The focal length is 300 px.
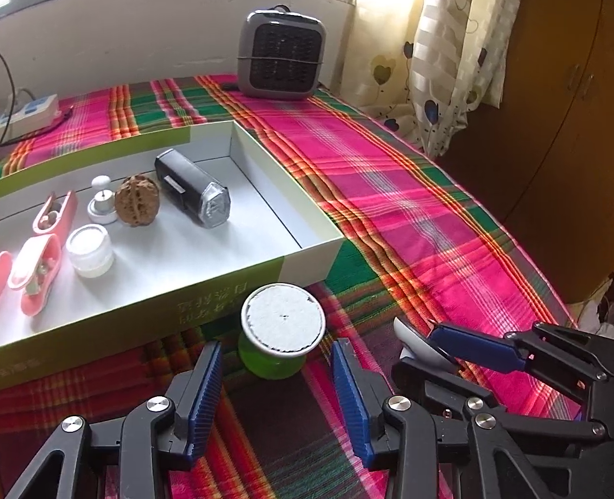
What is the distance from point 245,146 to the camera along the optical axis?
0.216 m

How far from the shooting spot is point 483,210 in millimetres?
303

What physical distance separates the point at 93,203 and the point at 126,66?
1.440ft

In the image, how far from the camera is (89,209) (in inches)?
5.95

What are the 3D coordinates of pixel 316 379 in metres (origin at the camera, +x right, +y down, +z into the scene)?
(0.005, 0.061, 0.132)

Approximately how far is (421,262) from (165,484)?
8.00 inches

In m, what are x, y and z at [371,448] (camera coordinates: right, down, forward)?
(0.018, 0.050, 0.062)

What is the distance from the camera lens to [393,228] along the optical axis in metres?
0.229

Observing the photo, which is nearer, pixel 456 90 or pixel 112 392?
pixel 112 392

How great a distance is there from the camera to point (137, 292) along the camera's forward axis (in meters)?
0.138

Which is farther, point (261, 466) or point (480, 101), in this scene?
point (480, 101)

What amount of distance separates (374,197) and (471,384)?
0.597 ft

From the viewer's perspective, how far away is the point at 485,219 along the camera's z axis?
11.41 inches

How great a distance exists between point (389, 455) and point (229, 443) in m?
0.074

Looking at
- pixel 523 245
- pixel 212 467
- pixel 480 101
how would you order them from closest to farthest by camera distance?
pixel 212 467, pixel 480 101, pixel 523 245

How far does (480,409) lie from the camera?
0.090 meters

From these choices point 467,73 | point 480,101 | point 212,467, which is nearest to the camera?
point 212,467

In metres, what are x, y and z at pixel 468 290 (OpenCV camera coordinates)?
(0.124, 0.028, 0.202)

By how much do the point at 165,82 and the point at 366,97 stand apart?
0.450 metres

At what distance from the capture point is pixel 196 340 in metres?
0.129

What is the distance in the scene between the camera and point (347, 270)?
0.185m

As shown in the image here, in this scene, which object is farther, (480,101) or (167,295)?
(480,101)

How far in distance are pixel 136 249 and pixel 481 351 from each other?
0.204 metres
